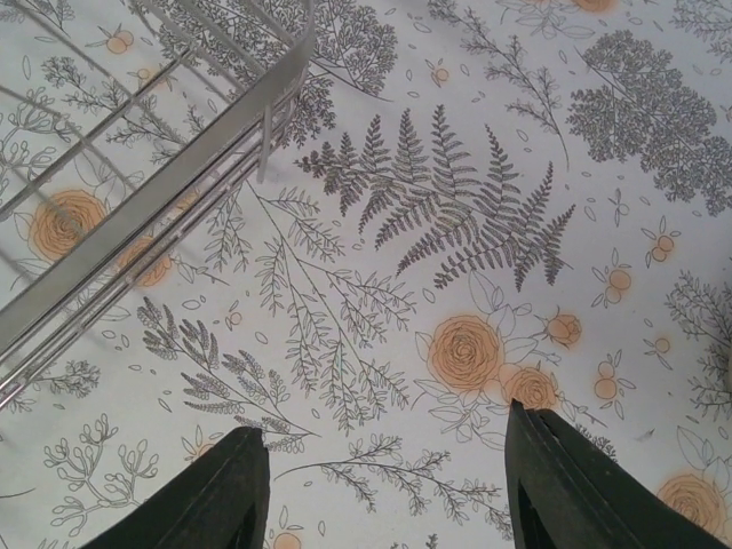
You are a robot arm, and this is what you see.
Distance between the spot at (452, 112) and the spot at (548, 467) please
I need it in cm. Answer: 24.4 centimeters.
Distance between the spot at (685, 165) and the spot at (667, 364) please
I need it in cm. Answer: 12.0 centimeters.
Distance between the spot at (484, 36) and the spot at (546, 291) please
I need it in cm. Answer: 15.6 centimeters.
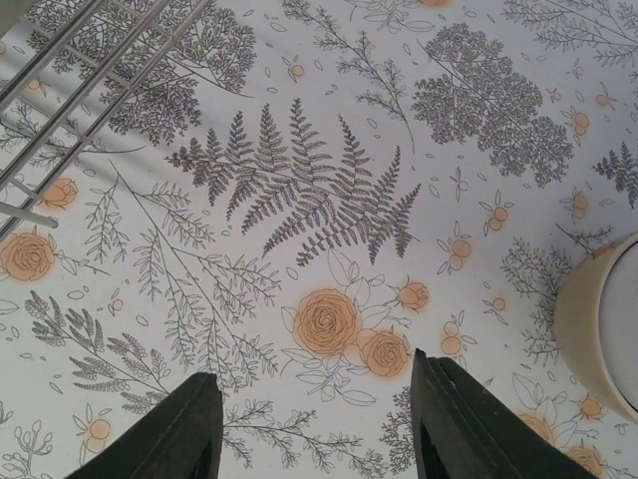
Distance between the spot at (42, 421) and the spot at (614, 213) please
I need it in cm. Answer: 38.0 centimeters.
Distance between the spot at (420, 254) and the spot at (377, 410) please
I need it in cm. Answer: 9.8 centimeters.
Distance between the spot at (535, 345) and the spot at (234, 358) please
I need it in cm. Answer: 19.1 centimeters.
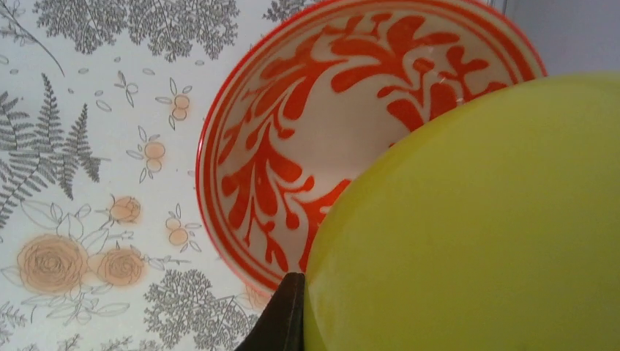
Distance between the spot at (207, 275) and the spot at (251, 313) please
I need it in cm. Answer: 4.5 centimeters.
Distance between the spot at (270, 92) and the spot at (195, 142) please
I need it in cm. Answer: 12.1 centimeters.
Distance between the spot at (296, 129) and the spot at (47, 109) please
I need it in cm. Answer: 17.5 centimeters.
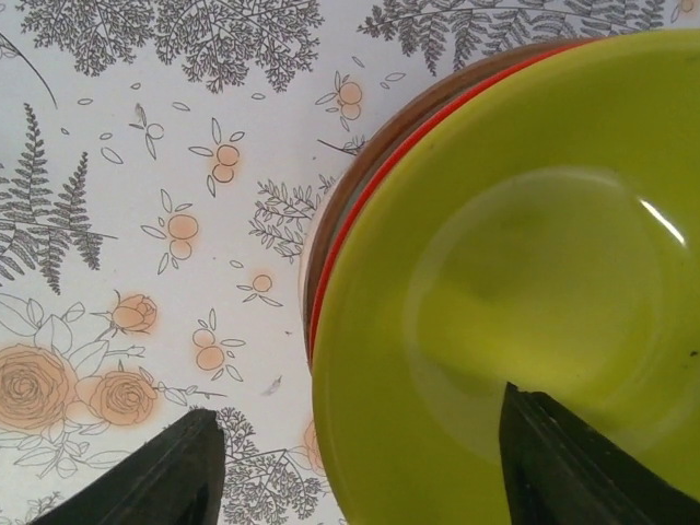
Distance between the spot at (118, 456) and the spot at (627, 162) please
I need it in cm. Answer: 23.4 centimeters.
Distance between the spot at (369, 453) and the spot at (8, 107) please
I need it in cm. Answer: 19.4 centimeters.
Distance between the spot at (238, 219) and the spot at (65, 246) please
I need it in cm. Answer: 7.4 centimeters.
